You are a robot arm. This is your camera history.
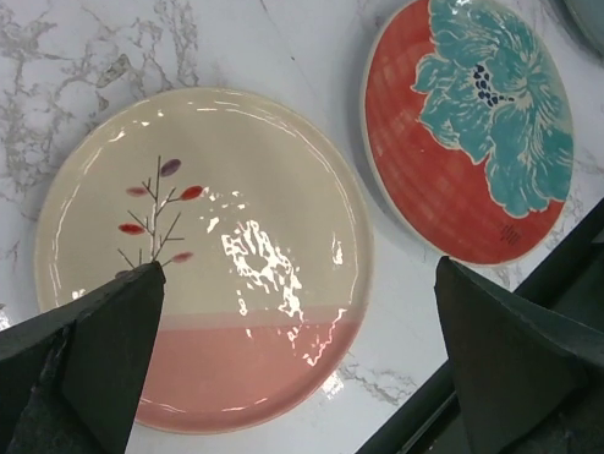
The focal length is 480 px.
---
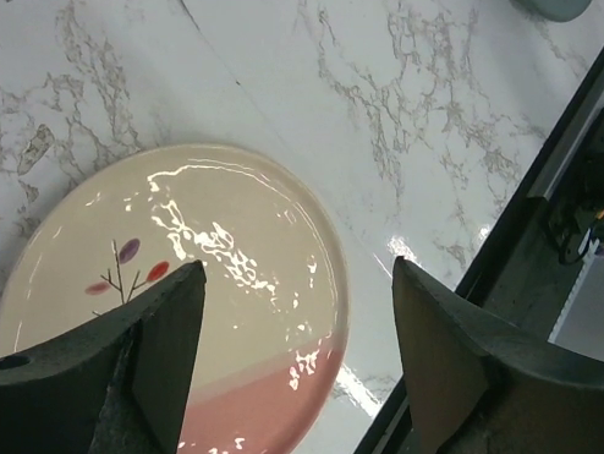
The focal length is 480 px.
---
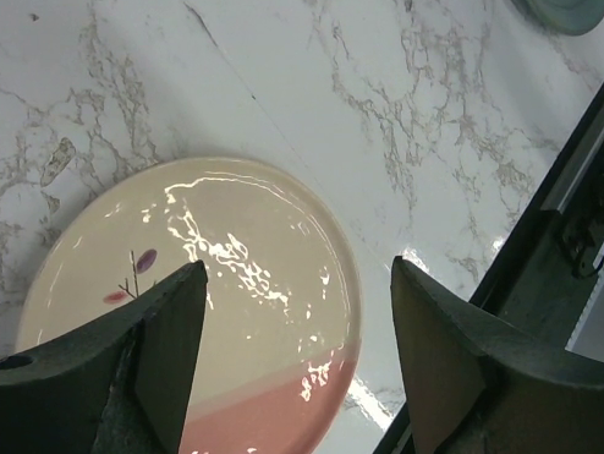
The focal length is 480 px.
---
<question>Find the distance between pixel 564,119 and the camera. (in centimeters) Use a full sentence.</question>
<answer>The camera sees pixel 564,119 at a depth of 49.9 centimeters.</answer>
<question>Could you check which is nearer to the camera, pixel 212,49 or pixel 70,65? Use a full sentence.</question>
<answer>Comparing pixel 212,49 with pixel 70,65, the nearer to the camera is pixel 70,65.</answer>
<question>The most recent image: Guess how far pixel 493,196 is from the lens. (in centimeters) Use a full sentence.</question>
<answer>The depth of pixel 493,196 is 43.5 centimeters.</answer>
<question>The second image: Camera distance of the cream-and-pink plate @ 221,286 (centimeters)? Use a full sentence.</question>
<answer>The depth of the cream-and-pink plate @ 221,286 is 29.2 centimeters.</answer>
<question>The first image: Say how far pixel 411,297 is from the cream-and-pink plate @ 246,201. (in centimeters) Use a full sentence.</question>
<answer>The direct distance between pixel 411,297 and the cream-and-pink plate @ 246,201 works out to 14.8 centimeters.</answer>
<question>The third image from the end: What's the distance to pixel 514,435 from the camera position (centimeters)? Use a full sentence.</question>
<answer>Pixel 514,435 sits 9.5 centimeters from the camera.</answer>
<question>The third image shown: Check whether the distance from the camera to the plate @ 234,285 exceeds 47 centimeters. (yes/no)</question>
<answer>No</answer>
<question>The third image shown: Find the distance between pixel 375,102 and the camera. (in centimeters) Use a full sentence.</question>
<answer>The image puts pixel 375,102 at a depth of 35.3 centimeters.</answer>
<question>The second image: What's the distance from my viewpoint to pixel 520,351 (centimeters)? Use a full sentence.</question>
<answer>Pixel 520,351 lies at roughly 7.8 centimeters from the camera.</answer>
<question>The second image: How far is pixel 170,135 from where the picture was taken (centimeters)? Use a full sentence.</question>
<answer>Pixel 170,135 has a depth from the camera of 26.9 centimeters.</answer>
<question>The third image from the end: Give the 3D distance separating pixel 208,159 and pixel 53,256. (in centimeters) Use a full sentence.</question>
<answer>distance from pixel 208,159 to pixel 53,256 is roughly 10.6 centimeters</answer>
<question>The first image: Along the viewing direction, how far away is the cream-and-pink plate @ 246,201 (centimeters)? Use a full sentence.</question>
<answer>The depth of the cream-and-pink plate @ 246,201 is 31.4 centimeters.</answer>
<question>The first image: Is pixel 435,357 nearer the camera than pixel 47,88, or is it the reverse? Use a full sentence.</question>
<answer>Looking at pixel 435,357 and pixel 47,88, the camera sits closer to pixel 47,88.</answer>
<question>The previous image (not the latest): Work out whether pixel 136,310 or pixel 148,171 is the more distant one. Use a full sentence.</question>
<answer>Ranking pixel 136,310 and pixel 148,171 by depth, the farther comes out as pixel 148,171.</answer>
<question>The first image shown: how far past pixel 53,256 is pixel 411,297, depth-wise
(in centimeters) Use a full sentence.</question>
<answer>Relative to pixel 53,256, pixel 411,297 is further back by 10.0 centimeters.</answer>
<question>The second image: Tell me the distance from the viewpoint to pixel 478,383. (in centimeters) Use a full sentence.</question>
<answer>Seen from the camera, pixel 478,383 lies at a depth of 7.7 centimeters.</answer>
